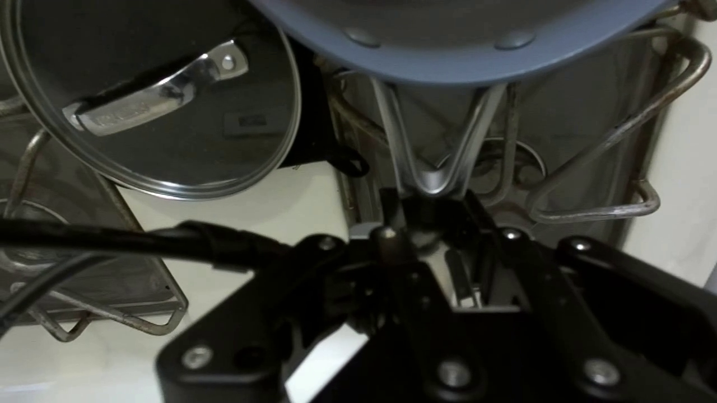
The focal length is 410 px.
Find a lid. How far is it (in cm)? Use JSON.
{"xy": [200, 49], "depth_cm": 23.2}
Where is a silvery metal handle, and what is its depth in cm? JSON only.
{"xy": [108, 118], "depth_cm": 23.8}
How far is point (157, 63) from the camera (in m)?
0.237
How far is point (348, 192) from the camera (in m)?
0.305
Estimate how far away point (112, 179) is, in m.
0.312
